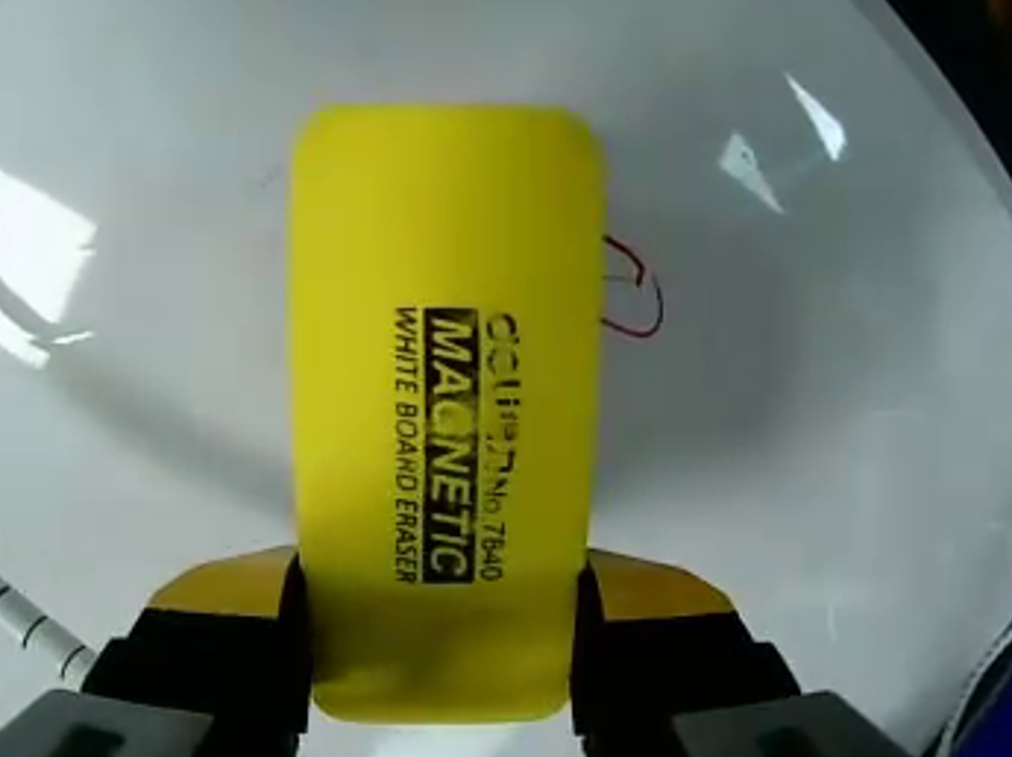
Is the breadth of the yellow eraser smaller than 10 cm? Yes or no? Yes.
